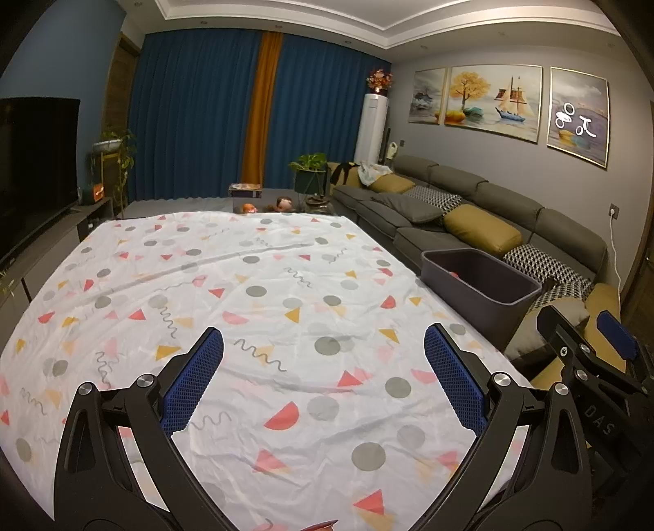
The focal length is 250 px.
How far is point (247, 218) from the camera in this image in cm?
65.8

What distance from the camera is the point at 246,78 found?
8.082 feet

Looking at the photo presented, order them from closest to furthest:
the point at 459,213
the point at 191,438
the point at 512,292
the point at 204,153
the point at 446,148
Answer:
the point at 191,438
the point at 512,292
the point at 459,213
the point at 446,148
the point at 204,153

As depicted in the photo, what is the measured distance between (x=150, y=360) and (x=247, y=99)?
334.0 cm

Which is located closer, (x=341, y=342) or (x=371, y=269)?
(x=341, y=342)

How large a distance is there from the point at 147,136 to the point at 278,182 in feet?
6.498

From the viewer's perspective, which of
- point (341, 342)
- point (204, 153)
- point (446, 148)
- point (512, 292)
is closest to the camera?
point (341, 342)

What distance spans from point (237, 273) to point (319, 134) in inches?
129.81

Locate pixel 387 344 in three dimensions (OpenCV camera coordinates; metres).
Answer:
(0.084, 0.113, 0.314)

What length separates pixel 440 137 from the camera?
94.42 inches

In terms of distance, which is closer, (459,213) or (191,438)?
(191,438)

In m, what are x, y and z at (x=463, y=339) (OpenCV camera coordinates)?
(0.219, 0.125, 0.335)

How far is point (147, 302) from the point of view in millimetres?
295

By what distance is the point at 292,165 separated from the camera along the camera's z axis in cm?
148.3

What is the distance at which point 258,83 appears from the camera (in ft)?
8.394

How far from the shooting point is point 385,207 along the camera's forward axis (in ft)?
6.879

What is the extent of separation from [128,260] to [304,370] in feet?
1.301

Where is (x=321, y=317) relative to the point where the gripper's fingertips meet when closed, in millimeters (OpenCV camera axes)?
(-4, 46, 217)

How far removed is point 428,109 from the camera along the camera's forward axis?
247.5cm

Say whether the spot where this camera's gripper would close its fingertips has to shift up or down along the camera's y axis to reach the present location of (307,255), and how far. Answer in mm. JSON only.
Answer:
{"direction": "up", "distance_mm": 46}

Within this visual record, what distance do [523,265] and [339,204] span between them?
6.343 ft

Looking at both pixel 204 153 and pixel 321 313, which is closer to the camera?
pixel 321 313

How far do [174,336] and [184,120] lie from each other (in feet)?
10.768

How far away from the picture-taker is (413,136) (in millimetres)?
2806

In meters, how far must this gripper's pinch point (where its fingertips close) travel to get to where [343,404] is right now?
0.148

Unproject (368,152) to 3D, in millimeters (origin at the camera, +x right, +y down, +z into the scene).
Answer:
(617, -1499, 3203)

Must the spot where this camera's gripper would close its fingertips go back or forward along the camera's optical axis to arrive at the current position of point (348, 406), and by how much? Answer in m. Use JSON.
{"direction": "forward", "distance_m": 0.091}
